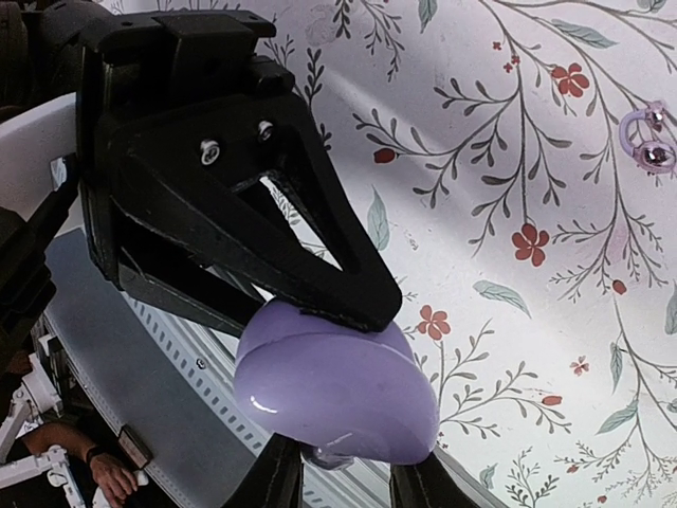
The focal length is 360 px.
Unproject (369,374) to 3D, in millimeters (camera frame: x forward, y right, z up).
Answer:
(69, 6, -24)

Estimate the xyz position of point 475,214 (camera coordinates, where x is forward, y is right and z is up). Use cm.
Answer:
(15.2, 6.0, 1.7)

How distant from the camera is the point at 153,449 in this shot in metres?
0.447

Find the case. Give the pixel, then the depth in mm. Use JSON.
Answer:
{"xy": [339, 393], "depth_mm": 66}

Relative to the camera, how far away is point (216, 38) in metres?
0.081

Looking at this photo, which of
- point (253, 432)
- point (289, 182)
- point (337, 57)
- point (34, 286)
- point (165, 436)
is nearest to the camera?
point (34, 286)

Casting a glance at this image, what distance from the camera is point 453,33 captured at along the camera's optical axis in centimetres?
13.1

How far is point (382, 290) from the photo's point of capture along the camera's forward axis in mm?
92

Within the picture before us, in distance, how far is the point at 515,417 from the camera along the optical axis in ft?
0.558

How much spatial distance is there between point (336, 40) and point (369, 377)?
0.154m

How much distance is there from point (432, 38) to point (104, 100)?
0.429 ft

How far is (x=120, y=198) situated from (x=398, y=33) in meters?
0.134

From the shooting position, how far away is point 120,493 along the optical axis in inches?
19.24

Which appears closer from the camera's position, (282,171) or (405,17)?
(282,171)

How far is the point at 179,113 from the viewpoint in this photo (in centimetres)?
8.0

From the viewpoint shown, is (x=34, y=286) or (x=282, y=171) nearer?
(x=34, y=286)

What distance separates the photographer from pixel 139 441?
1.505 ft

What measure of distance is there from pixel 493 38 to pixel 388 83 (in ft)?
0.170
